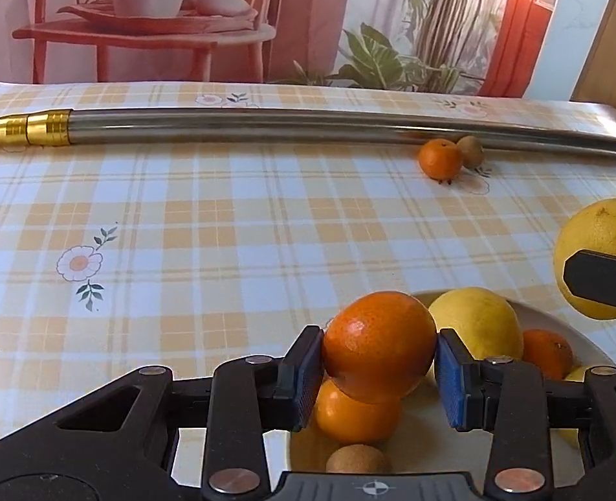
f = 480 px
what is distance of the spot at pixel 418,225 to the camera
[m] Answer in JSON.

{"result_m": 0.355}

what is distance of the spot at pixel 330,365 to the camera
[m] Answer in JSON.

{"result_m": 0.136}

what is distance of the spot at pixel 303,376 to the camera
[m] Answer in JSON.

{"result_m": 0.113}

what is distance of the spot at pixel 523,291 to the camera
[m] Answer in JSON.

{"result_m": 0.315}

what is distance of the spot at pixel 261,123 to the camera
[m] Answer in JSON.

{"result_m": 0.397}

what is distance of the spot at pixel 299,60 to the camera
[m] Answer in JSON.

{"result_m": 0.801}

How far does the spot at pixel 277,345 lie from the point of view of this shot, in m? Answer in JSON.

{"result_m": 0.263}

